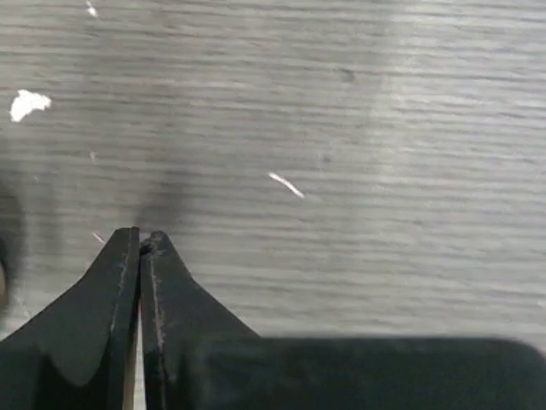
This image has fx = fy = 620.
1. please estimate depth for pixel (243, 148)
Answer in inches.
Maybe 5.8 inches.
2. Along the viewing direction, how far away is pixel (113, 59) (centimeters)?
13.6 centimeters from the camera.
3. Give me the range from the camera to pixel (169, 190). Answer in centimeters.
Roughly 15.0 centimeters.
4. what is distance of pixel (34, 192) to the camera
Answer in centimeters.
I'd say 14.6 centimeters.
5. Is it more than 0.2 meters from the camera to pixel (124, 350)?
no
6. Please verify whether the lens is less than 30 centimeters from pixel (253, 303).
yes
